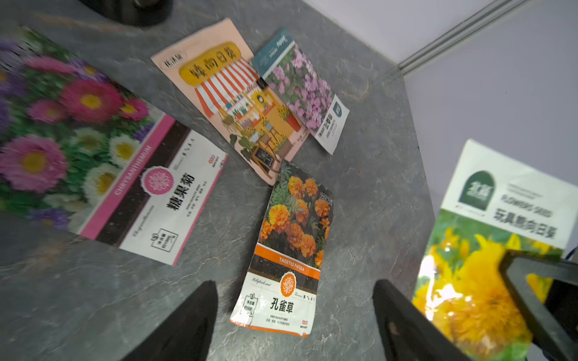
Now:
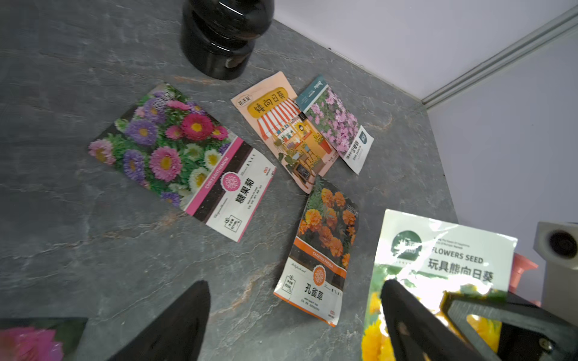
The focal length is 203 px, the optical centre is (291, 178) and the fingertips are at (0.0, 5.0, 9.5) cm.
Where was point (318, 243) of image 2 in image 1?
[286, 246]
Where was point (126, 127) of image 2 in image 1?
out of view
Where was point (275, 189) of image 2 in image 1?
[227, 184]
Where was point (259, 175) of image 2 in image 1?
[202, 167]
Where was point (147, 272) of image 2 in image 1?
[15, 340]
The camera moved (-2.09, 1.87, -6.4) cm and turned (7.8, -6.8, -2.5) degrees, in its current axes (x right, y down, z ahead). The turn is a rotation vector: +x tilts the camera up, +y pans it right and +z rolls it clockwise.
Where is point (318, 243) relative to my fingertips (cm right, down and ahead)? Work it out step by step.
Match in image 1: (286, 246)
Lens distortion: small
With the camera's turn undone = (286, 246) rotated by (-7.8, 6.8, 2.5) degrees = (307, 279)
Disparity in y = 279 - 243 = 36 px
Pixels from centre = 279 - 178 = 101 px
Depth = (focal length * move down - pixels from centre * move ahead) / disparity = (203 * 1.87 - 101 * (-6.4)) / 36 = (379.61 - (-646.4)) / 36 = 1026.01 / 36 = 28.5 cm
Right of the camera ~ 3.8 cm
Down from the camera ~ 8.7 cm
Offset = (right, down, depth) - fingertips = (3.8, 8.7, 28.5) - (0.0, 5.0, 9.5) = (3.8, 3.7, 19.0) cm
Would the fingertips close on that exact spot? no
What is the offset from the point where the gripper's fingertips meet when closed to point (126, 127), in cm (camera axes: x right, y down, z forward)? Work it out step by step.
Match in image 1: out of view, so can't triangulate
Estimated depth ~ 21.5 cm
Right of the camera ~ -17.5 cm
Down from the camera ~ -5.1 cm
Offset = (right, down, depth) - fingertips = (-17.5, -5.1, 21.5) - (0.0, 5.0, 9.5) = (-17.5, -10.1, 12.0) cm
Would the fingertips close on that exact spot? no
